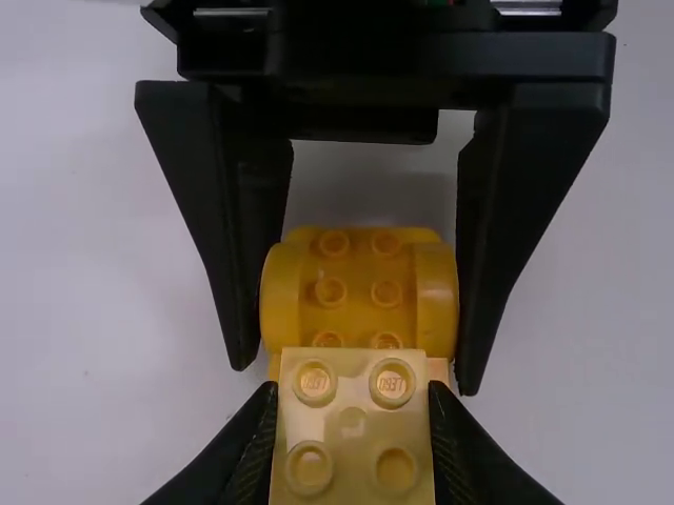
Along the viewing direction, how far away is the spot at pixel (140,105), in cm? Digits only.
8.7
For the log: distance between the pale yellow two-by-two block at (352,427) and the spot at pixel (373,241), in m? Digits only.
0.050
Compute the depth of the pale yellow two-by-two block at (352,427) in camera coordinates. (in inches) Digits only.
3.4
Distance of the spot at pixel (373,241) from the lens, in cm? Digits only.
11.6
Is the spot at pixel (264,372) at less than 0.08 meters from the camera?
No.
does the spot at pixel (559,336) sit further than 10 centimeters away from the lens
Yes.
